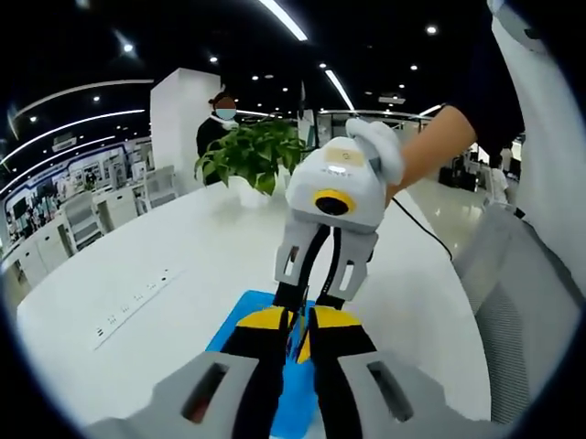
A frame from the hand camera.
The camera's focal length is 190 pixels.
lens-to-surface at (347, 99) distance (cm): 471
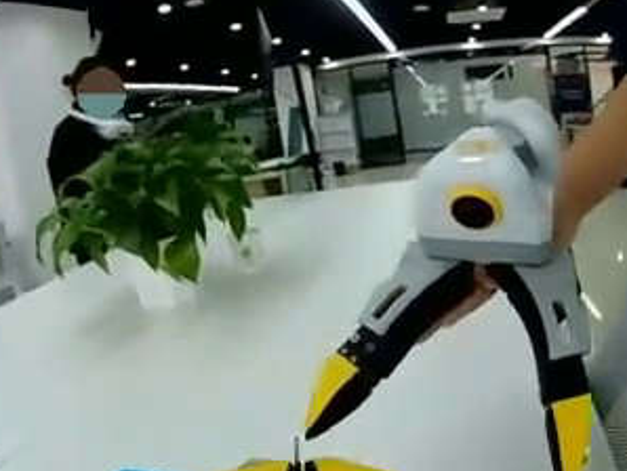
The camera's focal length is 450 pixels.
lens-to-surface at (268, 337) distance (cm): 58
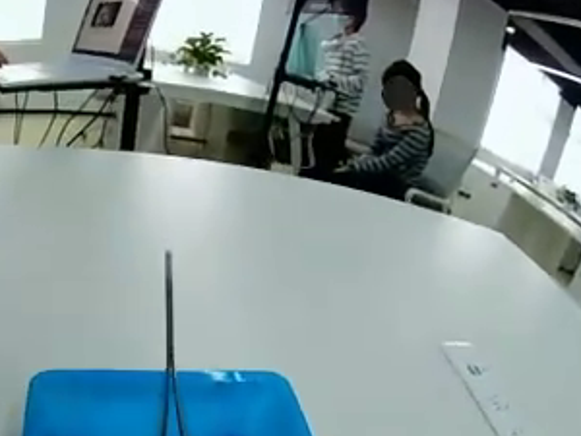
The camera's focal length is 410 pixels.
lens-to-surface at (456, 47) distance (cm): 369
